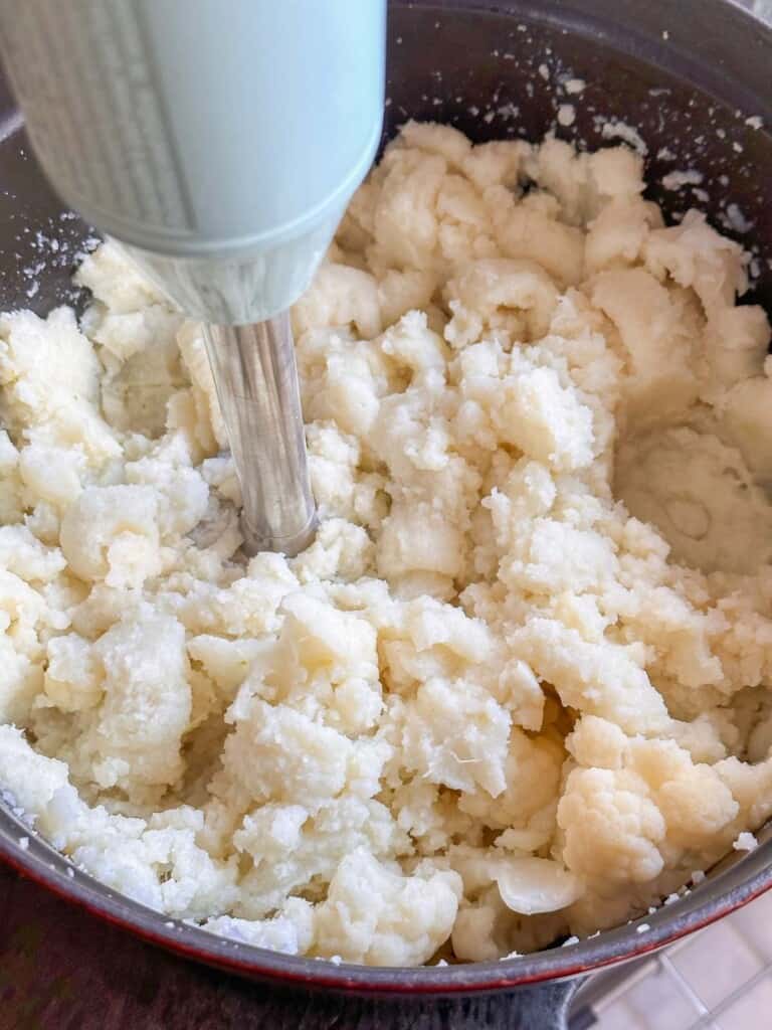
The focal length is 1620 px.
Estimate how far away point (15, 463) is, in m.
0.778
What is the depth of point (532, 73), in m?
0.811
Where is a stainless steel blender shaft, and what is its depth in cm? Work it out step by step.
Pixel: (264, 432)
Opposite edges: (248, 327), (285, 553)
Apparent size = sqrt((285 - 248)^2 + (553 - 327)^2) = 229 px
Real size: about 9.8 cm
Distance from the camera = focal length * real size / apparent size = 1620 * 9.8 / 229 = 69.3 cm
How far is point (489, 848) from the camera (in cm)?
71.0
